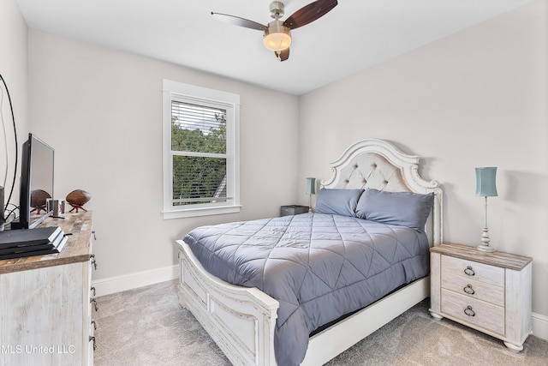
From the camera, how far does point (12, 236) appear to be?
990mm

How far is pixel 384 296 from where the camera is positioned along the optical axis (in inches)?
79.2

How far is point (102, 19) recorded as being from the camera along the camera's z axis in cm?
228

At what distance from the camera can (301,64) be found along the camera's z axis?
3.17 m

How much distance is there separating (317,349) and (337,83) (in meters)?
3.31

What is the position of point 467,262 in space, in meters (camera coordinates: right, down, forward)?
(1.53, 0.63, 2.07)

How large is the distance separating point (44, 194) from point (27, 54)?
1.64 meters

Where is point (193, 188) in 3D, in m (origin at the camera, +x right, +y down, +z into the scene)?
(-1.04, 0.07, 3.40)

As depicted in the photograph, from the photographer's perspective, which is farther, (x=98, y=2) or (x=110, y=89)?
(x=110, y=89)

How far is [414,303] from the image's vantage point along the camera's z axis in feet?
7.45

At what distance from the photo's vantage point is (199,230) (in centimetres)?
239

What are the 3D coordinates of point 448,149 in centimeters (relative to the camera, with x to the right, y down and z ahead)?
(172, -33, 258)

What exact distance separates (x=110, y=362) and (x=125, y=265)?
1.28 metres

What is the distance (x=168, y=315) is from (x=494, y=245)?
9.59 ft

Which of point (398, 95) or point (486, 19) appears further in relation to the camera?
point (398, 95)

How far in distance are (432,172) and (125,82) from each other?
3.41 metres

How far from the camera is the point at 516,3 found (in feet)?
6.93

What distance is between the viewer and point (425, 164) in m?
2.77

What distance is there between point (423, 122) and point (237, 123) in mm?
2290

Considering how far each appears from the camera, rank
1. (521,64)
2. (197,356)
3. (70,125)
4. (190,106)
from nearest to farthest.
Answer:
(197,356) < (521,64) < (70,125) < (190,106)

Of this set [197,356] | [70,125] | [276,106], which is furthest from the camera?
[276,106]

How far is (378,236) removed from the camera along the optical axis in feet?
6.98
